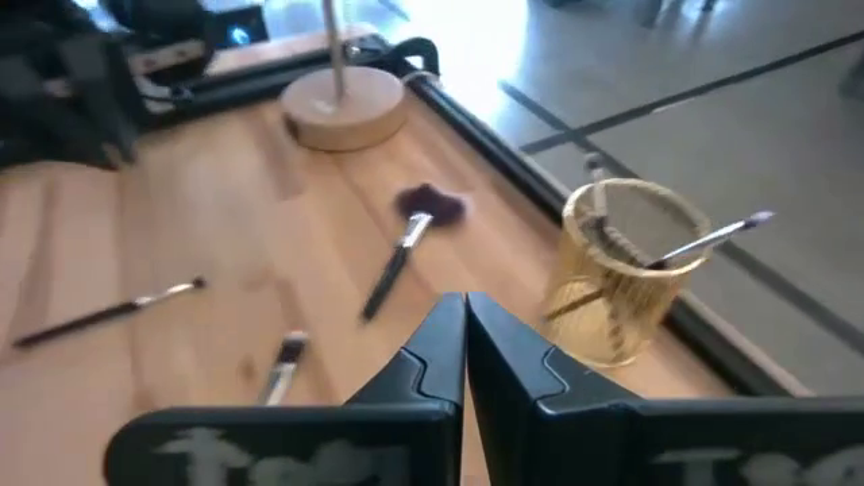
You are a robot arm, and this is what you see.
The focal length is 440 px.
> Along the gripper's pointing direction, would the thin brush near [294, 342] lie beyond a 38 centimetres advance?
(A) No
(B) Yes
A
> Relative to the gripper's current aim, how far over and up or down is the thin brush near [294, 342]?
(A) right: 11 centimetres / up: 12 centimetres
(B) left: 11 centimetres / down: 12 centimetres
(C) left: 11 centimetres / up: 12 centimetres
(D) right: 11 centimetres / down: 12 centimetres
B
